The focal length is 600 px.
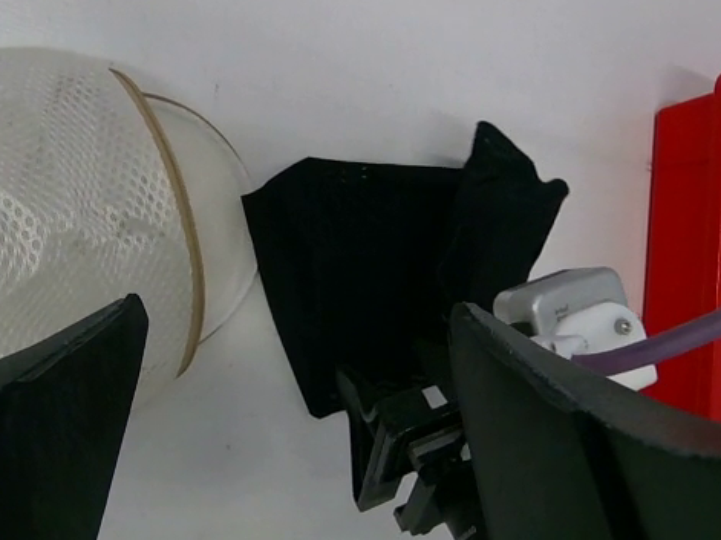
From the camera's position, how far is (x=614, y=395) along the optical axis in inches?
3.60

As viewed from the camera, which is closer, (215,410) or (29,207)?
(29,207)

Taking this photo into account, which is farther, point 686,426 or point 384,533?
point 384,533

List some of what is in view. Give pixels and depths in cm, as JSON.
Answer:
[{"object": "bra", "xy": [360, 254], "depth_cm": 40.6}]

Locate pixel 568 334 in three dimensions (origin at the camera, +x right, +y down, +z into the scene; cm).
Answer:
(6.9, 2.1, 20.6)

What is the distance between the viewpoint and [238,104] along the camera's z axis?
0.371 meters

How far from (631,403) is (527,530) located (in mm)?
28

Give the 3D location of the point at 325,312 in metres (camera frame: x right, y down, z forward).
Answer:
(-0.023, 0.028, 0.391)

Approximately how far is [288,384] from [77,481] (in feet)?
0.938

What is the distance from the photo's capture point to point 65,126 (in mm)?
239

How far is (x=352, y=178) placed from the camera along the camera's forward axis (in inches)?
16.01

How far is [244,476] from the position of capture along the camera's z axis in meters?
0.378

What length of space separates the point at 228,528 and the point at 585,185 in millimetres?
391

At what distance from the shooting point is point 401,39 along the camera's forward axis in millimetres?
431

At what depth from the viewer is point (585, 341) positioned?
0.207 m

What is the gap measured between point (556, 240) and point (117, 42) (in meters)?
0.367

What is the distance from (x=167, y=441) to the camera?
354 millimetres

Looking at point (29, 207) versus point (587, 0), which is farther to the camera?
point (587, 0)
